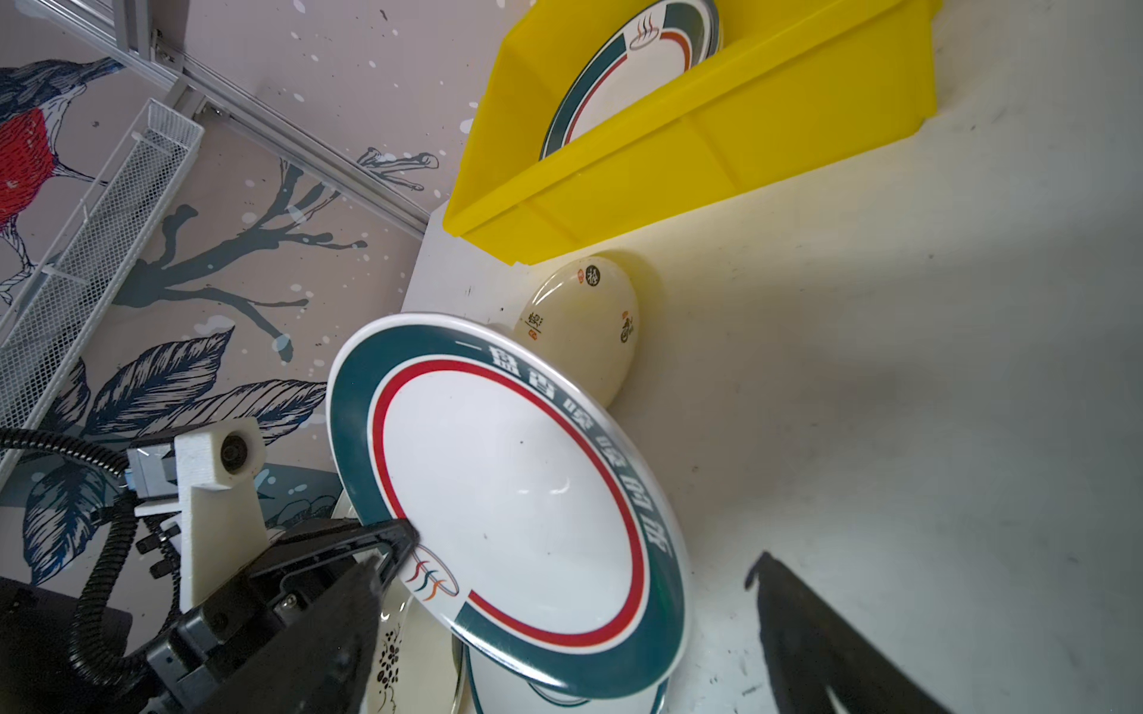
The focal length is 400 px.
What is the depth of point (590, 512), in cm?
15.4
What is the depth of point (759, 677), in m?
0.181
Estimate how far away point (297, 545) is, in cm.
21.9
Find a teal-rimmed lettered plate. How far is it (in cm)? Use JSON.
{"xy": [474, 447], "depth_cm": 17.3}
